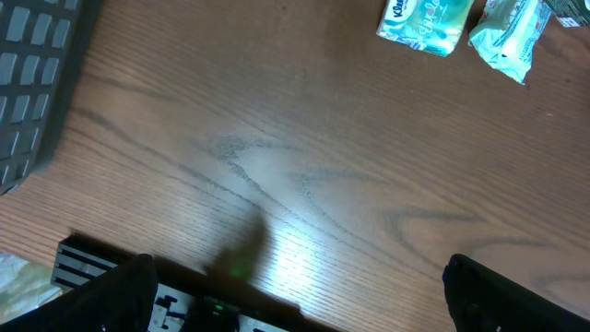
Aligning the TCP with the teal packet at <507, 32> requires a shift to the right.
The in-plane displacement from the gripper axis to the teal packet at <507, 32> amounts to 18cm right and 6cm up.
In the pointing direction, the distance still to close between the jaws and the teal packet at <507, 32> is 21cm.
